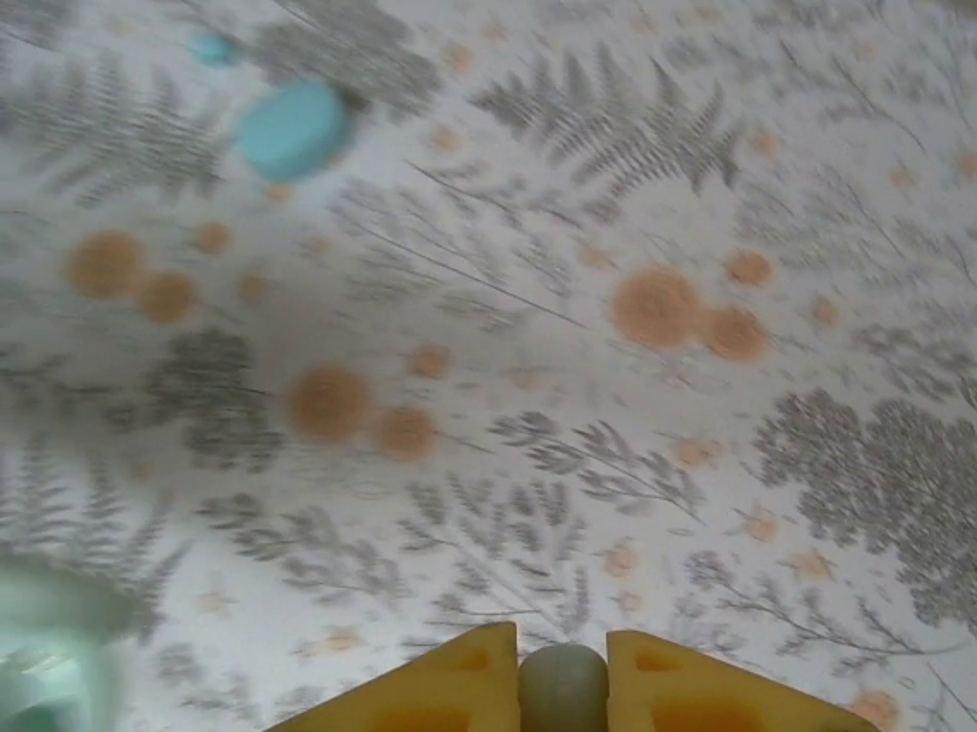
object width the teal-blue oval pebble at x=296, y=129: 5.9cm
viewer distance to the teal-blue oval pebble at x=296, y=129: 34.9cm
